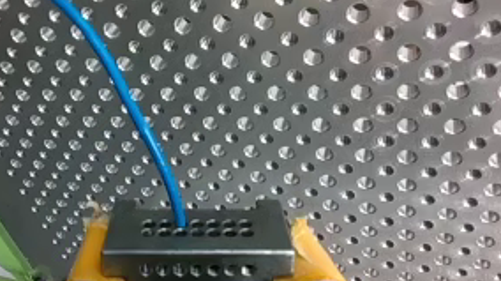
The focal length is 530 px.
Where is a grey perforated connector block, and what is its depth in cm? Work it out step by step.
Location: (224, 255)
Opposite edges: (104, 248), (291, 246)
Size in the image = √((291 − 104)² + (248 − 246)²) = 187 px
True size ≈ 4.3 cm
Depth = focal length × true size ÷ size in the image = 530 × 4.3 ÷ 187 = 12.2 cm
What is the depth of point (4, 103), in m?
0.341
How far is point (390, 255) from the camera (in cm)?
32.1
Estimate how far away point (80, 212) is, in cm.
40.5
